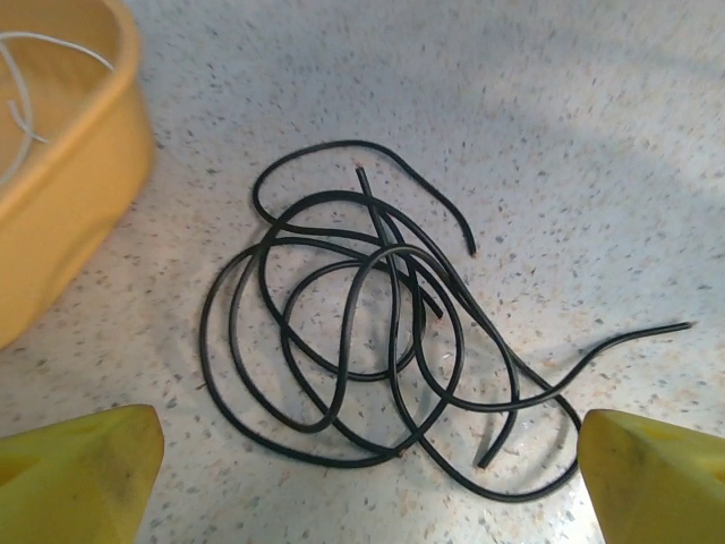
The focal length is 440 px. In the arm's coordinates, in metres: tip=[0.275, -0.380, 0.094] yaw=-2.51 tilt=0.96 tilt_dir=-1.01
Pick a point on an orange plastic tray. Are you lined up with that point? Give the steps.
Orange plastic tray: at (76, 181)
Where the gripper would land if it went straight down: (349, 462)
Error right in the picture ≈ -0.100 m
Error up in the picture ≈ 0.084 m
Picture right, in the arm's axes = (cos(yaw), sin(yaw)) = (cos(-2.51), sin(-2.51)) = (-0.807, -0.590)
Picture up, in the arm's axes = (-sin(yaw), cos(yaw)) = (0.590, -0.807)
Move = error right × picture right + error up × picture up = -0.100 × (-0.807, -0.590) + 0.084 × (0.590, -0.807) = (0.130, -0.009) m
Goal = tip + move = (0.275, -0.380) + (0.130, -0.009) = (0.405, -0.389) m
Distance to move = √(0.130² + (-0.009)²) = 0.130 m
Lined up (within 0.02 m)? 0.130 ≥ 0.02, so no
